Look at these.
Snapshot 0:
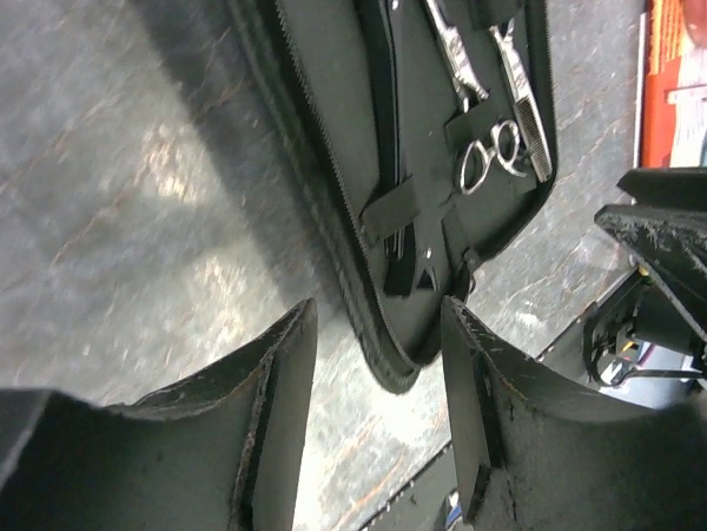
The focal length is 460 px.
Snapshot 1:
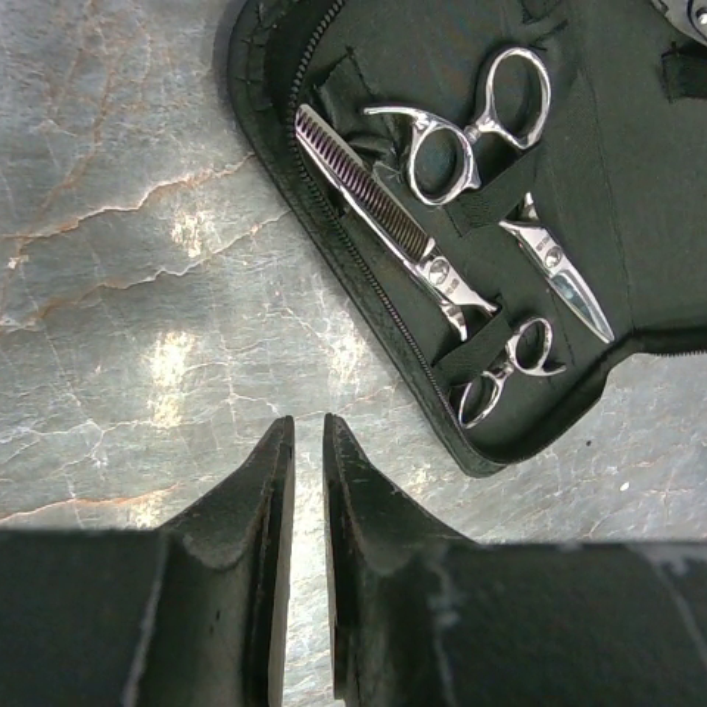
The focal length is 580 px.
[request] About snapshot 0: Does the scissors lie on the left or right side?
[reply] Right
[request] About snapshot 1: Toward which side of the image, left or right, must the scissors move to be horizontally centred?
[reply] Left
